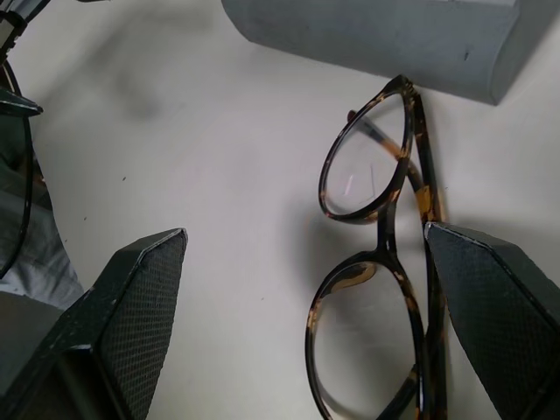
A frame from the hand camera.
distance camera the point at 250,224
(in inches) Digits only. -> 6.5
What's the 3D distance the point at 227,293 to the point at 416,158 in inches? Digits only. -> 3.9
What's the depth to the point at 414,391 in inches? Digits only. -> 4.1
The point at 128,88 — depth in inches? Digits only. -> 11.1
